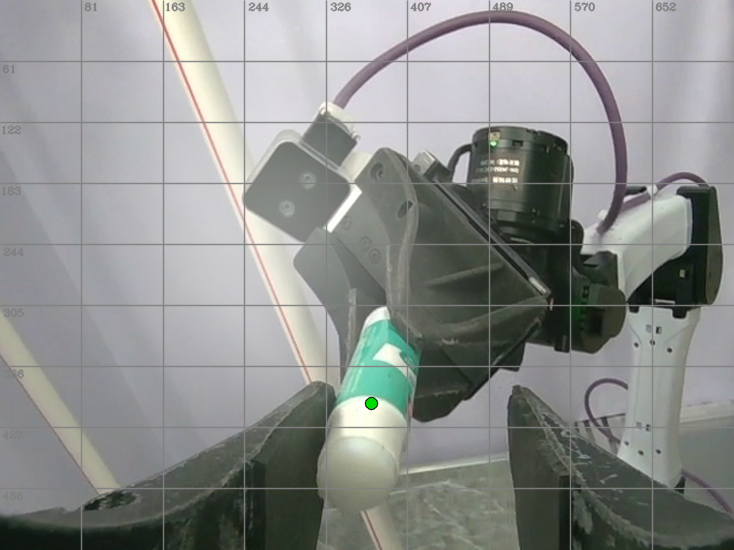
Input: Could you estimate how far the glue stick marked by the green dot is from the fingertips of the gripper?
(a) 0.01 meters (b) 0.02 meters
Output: (b) 0.02 meters
